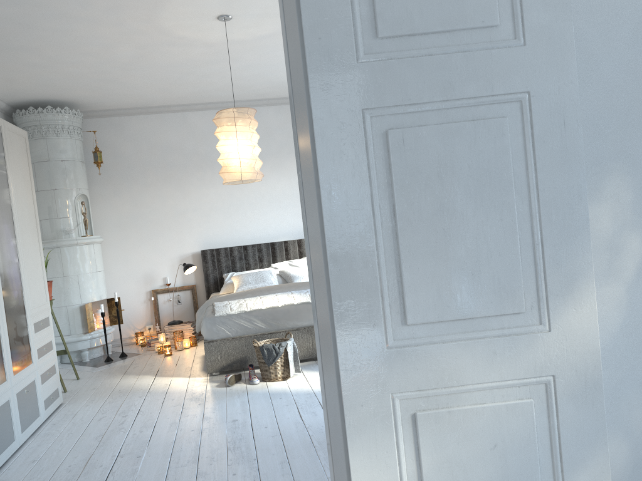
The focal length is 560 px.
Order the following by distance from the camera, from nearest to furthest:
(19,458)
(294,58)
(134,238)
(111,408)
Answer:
(294,58) < (19,458) < (111,408) < (134,238)

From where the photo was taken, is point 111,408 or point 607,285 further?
point 111,408

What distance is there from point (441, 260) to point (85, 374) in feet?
16.2

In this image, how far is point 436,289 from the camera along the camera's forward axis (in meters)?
1.40

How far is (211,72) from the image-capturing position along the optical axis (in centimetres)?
552

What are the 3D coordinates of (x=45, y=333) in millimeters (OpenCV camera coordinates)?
(-2105, 633, 4246)

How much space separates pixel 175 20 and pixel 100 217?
3.28 m

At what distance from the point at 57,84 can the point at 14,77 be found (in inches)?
16.3

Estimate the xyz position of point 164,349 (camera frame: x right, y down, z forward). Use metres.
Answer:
(-1.66, 1.04, 5.89)

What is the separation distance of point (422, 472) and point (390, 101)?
3.09 ft

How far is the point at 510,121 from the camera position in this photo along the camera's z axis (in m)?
1.39

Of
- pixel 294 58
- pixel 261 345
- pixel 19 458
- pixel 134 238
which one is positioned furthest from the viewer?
pixel 134 238

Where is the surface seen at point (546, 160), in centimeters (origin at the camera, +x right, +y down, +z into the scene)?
(56, -23, 139)

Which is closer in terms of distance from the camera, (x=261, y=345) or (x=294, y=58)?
(x=294, y=58)

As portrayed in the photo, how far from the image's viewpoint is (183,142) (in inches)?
268

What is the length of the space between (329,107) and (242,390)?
331cm

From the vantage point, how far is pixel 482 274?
1.40m

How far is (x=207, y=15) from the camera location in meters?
4.08

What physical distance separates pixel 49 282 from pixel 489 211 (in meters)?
4.76

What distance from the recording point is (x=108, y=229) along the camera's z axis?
6685 millimetres

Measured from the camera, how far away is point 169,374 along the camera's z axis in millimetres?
5036

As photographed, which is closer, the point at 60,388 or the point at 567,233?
the point at 567,233

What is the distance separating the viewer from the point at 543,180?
139 centimetres
